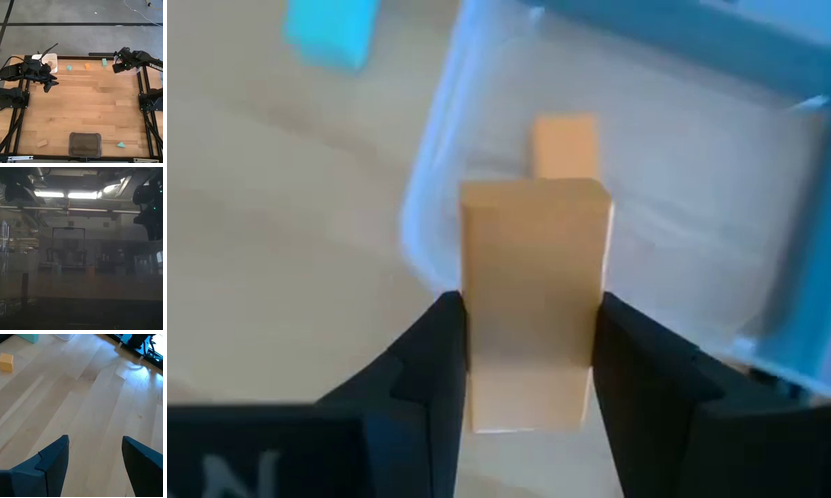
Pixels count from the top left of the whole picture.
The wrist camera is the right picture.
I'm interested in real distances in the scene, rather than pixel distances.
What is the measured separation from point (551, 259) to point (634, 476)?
1.68 inches

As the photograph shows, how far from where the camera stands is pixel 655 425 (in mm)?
71

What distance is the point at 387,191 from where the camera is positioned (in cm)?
23.1

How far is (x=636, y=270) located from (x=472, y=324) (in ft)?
0.553

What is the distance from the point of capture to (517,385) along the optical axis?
0.105 m

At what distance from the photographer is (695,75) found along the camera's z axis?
0.247 m

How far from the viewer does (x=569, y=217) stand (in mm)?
91

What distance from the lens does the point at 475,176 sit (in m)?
0.236

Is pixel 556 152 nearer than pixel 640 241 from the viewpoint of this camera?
Yes

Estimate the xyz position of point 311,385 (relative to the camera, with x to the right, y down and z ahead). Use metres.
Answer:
(-0.098, 0.071, 0.228)

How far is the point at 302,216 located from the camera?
0.744ft

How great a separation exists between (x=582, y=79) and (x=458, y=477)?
0.224m

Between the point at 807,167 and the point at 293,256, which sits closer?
the point at 293,256

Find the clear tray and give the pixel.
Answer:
(728, 299)

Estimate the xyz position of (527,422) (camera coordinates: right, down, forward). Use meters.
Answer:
(0.007, 0.042, 0.109)

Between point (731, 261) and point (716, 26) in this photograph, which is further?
point (731, 261)

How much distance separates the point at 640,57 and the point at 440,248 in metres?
0.149

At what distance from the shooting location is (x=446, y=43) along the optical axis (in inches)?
9.19
